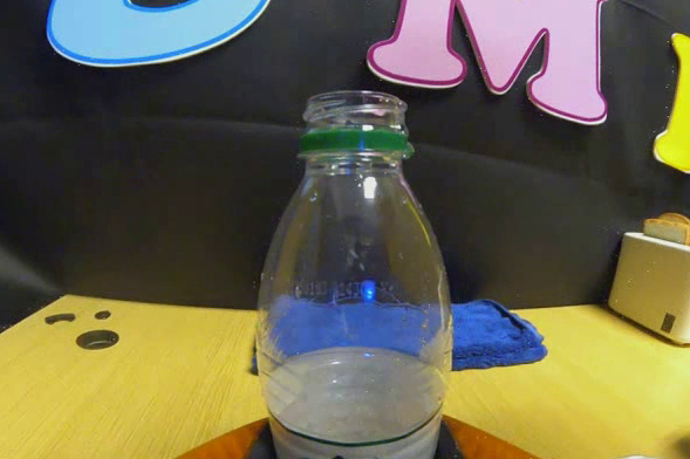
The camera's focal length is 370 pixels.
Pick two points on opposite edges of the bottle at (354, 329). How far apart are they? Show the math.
Real size ≈ 5.5 cm
Edges: (258, 329), (451, 329)
Size in pixels = 451 − 258 = 193 px
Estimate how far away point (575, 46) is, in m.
0.35
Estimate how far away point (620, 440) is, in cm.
21.8
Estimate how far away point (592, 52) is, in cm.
35.7
